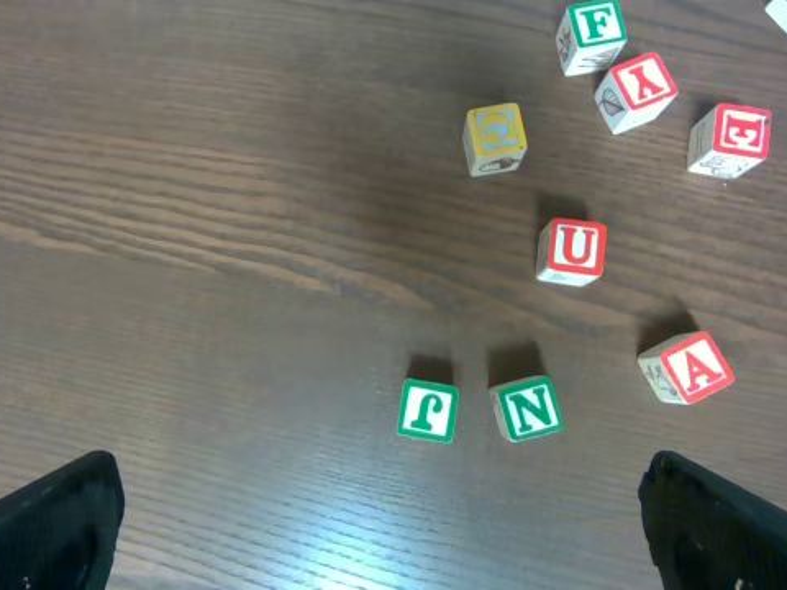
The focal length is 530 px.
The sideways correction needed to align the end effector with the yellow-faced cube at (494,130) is 0.069 meters to the right.
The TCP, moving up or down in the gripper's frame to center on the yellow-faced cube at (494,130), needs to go 0.022 meters up.
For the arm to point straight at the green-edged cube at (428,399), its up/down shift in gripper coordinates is 0.104 meters down.
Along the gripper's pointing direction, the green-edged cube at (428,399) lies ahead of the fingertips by 0.163 meters.
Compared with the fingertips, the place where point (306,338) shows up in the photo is higher.
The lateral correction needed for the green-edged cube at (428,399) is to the right.
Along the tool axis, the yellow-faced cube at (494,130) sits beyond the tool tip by 0.251 meters.
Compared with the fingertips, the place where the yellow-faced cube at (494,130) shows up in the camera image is higher.
